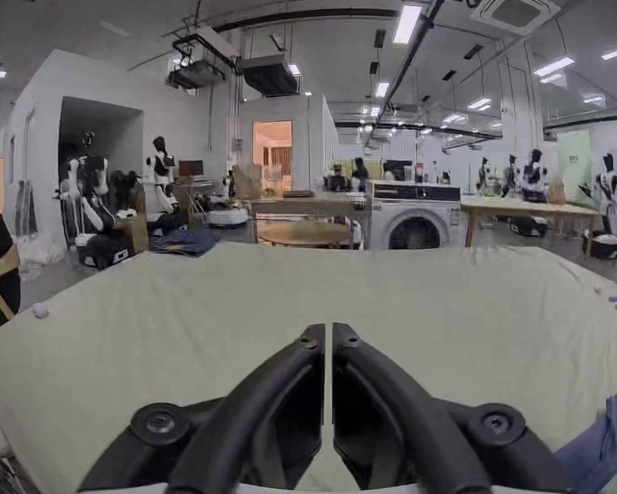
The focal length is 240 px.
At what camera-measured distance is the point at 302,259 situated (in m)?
0.91

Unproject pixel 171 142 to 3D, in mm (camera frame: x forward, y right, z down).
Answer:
(4481, -3162, -2277)

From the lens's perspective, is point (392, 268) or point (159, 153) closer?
point (392, 268)

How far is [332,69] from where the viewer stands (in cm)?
703.4

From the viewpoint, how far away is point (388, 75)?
7194mm

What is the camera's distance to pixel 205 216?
4.17 m

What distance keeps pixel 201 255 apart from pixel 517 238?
431.6 cm

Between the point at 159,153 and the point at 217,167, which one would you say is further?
the point at 217,167

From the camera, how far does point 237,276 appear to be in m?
0.74

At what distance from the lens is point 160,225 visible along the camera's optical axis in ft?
10.39

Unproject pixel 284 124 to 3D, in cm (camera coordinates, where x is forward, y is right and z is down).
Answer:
(615.1, -73.9, -345.2)

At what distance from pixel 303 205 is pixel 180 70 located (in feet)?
17.56

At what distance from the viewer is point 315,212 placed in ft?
5.15

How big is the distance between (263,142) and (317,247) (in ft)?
19.40

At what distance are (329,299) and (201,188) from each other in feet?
14.84

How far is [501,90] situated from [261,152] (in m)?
7.44

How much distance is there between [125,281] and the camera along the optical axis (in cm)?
62.8

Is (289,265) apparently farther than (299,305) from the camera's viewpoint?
Yes

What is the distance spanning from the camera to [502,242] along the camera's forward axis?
2.83 m

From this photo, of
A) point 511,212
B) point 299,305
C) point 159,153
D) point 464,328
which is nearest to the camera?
point 464,328

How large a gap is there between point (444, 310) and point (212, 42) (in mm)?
4905

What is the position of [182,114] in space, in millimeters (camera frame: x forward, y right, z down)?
(4622, -3116, -3081)

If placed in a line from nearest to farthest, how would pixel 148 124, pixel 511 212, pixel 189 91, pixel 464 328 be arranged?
pixel 464 328
pixel 511 212
pixel 148 124
pixel 189 91
